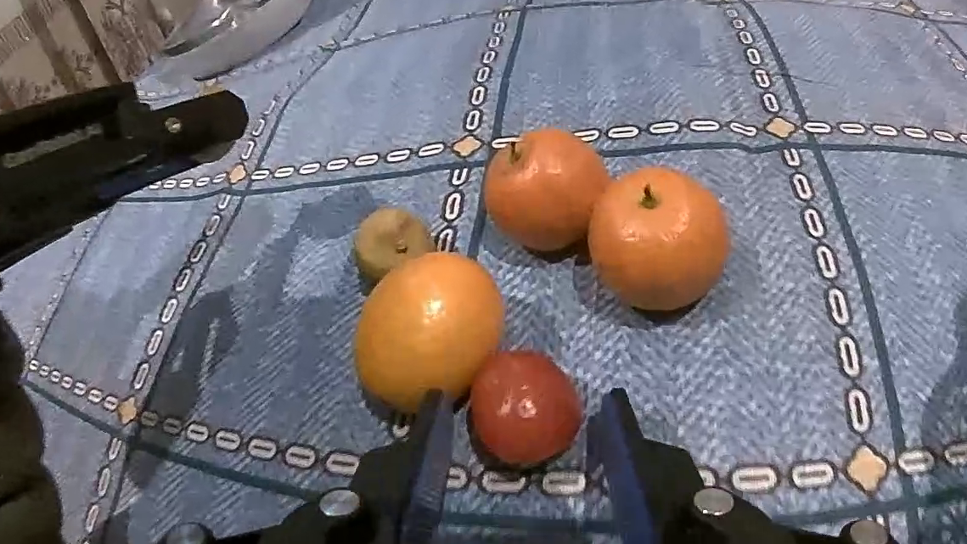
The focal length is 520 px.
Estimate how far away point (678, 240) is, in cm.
12.7
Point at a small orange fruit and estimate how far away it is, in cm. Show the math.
Location: (430, 321)
Opposite edges: (379, 399), (474, 260)
Apparent size = sqrt((474 - 379)**2 + (399 - 260)**2) = 168 px
Physical size ~ 4.4 cm
Depth = focal length * physical size / apparent size = 520 * 4.4 / 168 = 13.6 cm
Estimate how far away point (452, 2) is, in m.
0.310
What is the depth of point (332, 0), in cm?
38.0
